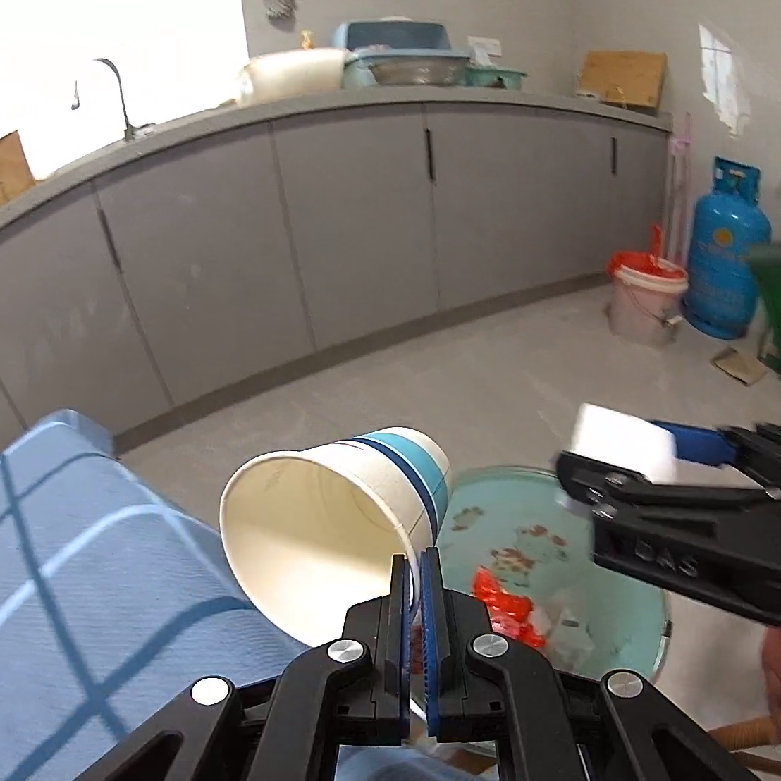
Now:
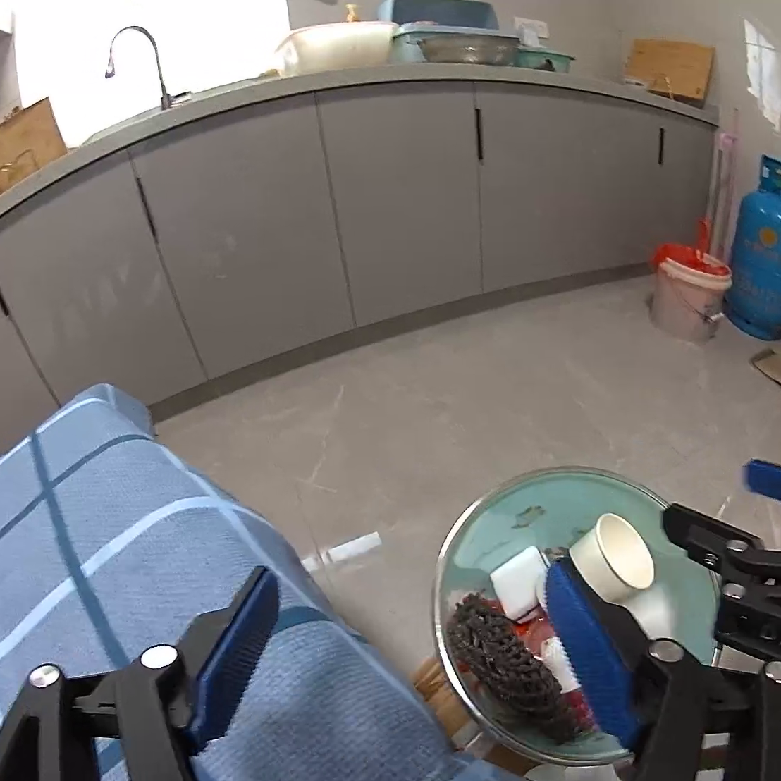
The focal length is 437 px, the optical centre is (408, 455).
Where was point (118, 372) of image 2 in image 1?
[84, 401]
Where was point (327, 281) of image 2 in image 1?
[286, 306]
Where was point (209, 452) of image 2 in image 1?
[177, 479]
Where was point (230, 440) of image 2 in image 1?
[197, 466]
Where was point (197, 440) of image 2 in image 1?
[165, 467]
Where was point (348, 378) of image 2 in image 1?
[310, 401]
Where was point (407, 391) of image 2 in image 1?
[368, 411]
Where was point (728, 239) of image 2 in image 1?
[684, 243]
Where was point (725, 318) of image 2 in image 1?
[685, 321]
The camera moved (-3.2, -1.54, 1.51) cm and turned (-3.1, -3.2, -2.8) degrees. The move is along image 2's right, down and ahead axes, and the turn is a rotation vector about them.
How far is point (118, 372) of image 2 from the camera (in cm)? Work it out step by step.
Same point in image 1: (84, 401)
Lens distortion: too large to triangulate
Depth by eye ≈ 93.5 cm
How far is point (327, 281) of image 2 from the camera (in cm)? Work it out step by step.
Same point in image 1: (286, 306)
Lens distortion: too large to triangulate
Depth by eye ≈ 105.2 cm
